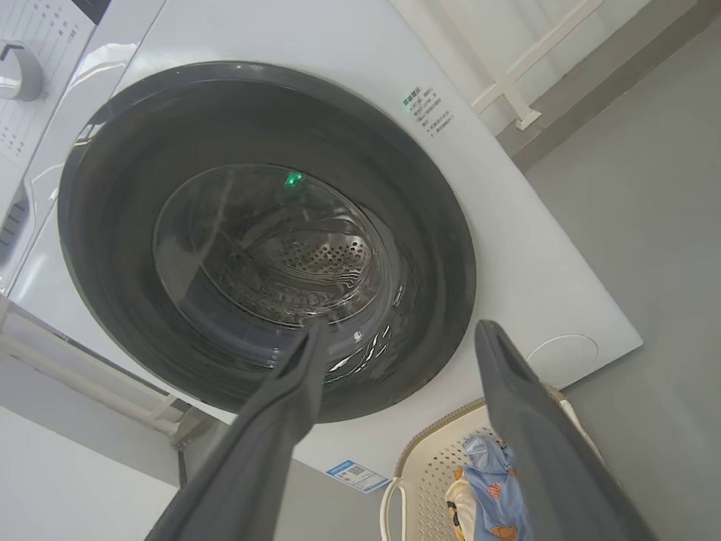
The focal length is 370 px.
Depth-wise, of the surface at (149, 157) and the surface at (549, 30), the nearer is the surface at (149, 157).
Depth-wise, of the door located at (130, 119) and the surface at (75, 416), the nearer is the door located at (130, 119).
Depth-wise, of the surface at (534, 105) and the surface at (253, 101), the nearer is the surface at (253, 101).
